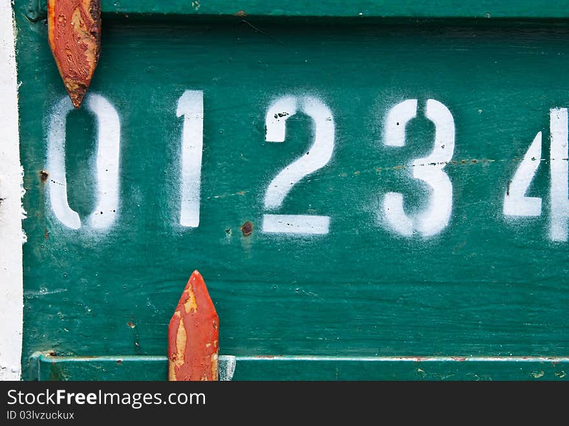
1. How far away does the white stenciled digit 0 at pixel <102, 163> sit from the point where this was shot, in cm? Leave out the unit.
63.8
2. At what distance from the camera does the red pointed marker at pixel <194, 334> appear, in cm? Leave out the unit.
62.7
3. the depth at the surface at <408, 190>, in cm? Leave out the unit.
64.4
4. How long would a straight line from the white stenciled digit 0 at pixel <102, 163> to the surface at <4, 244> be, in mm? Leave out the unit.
94
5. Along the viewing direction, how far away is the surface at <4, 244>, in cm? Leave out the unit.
63.4
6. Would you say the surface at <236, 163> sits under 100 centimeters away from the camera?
yes
